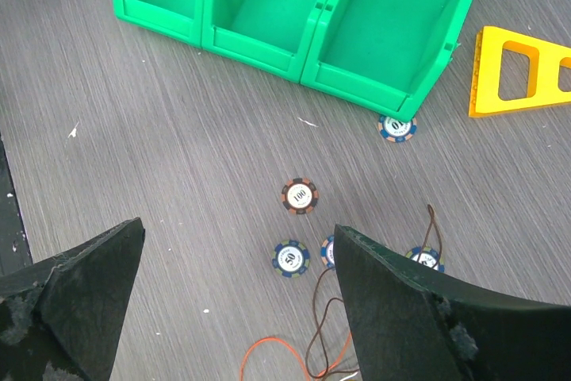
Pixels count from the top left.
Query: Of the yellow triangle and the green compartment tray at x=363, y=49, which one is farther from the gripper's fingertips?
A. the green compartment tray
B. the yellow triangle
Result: B
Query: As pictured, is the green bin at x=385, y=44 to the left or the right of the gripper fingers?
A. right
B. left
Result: A
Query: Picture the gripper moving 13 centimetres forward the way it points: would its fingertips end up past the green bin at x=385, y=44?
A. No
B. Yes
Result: A
